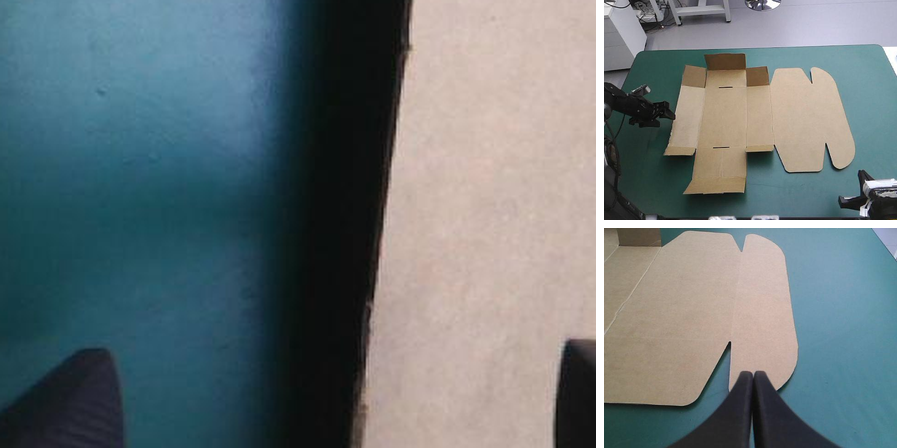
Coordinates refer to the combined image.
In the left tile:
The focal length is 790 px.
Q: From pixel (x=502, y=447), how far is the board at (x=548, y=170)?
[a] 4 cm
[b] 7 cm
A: [b]
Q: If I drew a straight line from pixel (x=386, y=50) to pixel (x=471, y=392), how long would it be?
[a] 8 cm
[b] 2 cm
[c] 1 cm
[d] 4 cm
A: [a]
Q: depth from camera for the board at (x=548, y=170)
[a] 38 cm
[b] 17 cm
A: [b]
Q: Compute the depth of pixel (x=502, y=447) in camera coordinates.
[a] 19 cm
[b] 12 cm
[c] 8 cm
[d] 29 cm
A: [a]
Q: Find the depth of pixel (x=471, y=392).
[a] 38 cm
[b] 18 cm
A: [b]
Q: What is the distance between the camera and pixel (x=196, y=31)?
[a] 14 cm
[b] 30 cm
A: [a]
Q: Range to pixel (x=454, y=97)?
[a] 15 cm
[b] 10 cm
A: [a]
